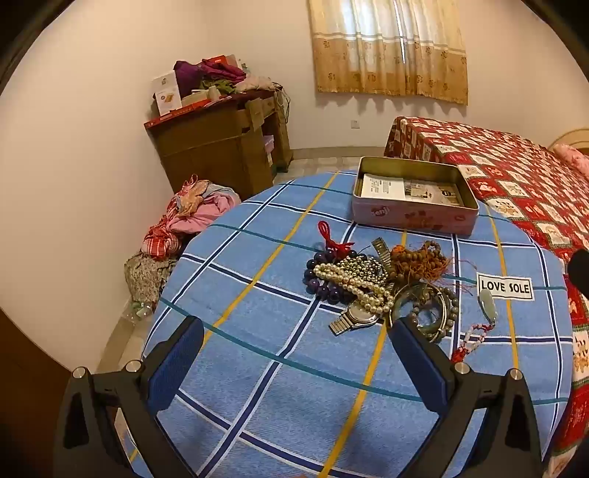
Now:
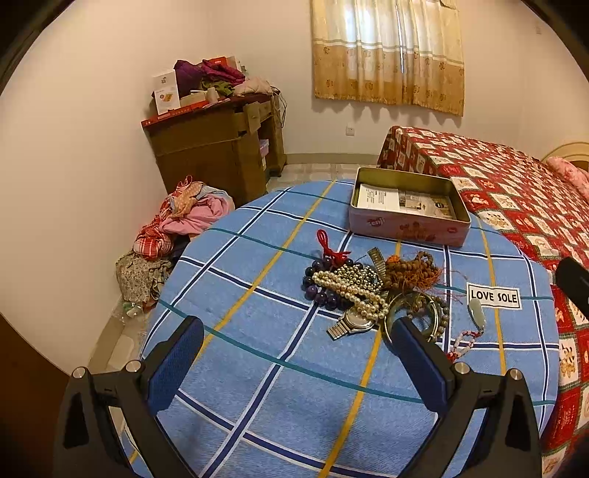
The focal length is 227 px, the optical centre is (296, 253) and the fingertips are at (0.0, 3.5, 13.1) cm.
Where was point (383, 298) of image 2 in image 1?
[388, 291]
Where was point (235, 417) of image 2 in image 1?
[233, 416]
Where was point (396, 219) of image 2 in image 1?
[401, 208]
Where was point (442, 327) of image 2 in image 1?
[451, 320]
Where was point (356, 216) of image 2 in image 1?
[360, 206]
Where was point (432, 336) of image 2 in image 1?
[440, 330]
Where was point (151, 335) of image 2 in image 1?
[151, 334]
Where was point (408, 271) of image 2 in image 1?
[414, 262]
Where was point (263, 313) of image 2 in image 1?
[263, 308]
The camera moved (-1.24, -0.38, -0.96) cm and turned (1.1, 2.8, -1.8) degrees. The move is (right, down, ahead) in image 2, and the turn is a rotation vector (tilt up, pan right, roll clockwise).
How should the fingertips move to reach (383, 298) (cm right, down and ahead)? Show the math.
Same point in image 1: (388, 291)
Lens distortion: small
Corrected for the turn = (388, 291) rotated by (-1.1, -2.8, 1.8) degrees = (374, 297)
Disparity in x = 374 - 383 = -9 px, too small to triangulate
Depth ≈ 23.4 cm
Right of the camera ≈ 9.6 cm
Down from the camera ≈ 5.0 cm
Offset = (right, down, depth) - fingertips = (9.6, 5.0, 23.4) - (0.0, 3.5, 13.1) = (9.6, 1.5, 10.3) cm
Would the fingertips close on that exact spot? no
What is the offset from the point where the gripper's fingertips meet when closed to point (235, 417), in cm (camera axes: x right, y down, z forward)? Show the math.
Same point in image 1: (233, 416)
Lens distortion: too large to triangulate
Depth ≈ 15.4 cm
Right of the camera ≈ -5.3 cm
Down from the camera ≈ 14.2 cm
Offset = (right, down, depth) - fingertips = (-5.3, 14.2, 15.4) - (0.0, 3.5, 13.1) = (-5.3, 10.7, 2.3) cm
Would the fingertips close on that exact spot? no
